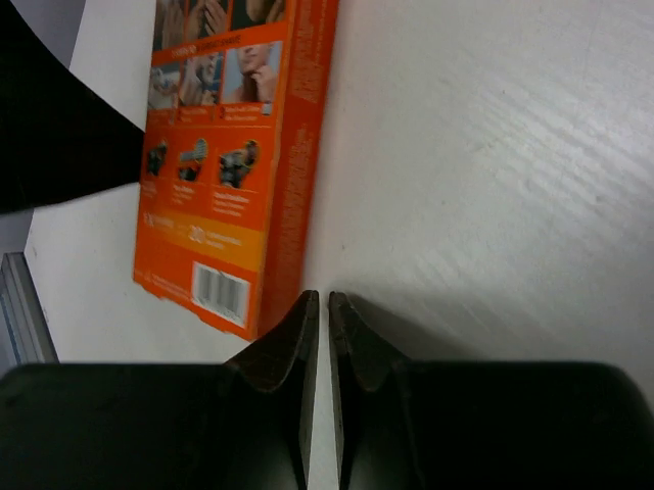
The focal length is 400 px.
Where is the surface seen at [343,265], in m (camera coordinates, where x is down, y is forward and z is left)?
(0.008, 0.150, -0.007)

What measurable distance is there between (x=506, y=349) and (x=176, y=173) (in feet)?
0.483

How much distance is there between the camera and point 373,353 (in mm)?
86

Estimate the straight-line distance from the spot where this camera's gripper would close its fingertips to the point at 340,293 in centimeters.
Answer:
1.2

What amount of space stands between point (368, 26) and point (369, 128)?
0.037m

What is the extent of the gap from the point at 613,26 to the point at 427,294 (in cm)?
8.5

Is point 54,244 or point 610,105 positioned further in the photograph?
point 54,244

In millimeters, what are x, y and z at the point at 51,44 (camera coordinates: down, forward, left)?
(-179, 356, 245)

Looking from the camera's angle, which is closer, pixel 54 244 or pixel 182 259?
pixel 182 259

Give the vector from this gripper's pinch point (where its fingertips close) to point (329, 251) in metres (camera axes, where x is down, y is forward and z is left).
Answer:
(-0.016, 0.006, -0.005)

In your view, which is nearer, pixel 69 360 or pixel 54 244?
pixel 69 360

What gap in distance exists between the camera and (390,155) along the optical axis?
0.137m

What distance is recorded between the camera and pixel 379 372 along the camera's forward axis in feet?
0.246

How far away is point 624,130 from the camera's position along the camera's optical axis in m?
0.095

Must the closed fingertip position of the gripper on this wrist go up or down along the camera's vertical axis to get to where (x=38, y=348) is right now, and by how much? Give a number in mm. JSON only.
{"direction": "down", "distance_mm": 88}

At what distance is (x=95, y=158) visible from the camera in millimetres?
188

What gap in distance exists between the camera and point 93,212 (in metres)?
0.305

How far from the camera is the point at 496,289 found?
4.53 inches

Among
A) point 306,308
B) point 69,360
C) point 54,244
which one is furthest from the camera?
point 54,244

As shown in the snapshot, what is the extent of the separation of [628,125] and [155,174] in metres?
0.180

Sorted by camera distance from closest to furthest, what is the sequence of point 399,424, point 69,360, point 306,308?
1. point 399,424
2. point 306,308
3. point 69,360

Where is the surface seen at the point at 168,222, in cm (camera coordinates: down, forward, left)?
(-1.0, 18.2, 7.1)

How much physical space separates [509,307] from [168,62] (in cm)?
17.4

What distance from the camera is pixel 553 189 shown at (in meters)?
0.105

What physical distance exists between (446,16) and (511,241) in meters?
0.073

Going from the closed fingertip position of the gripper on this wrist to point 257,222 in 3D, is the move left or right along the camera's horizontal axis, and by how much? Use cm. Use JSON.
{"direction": "left", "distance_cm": 2.1}

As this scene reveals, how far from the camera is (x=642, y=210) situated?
0.307 feet
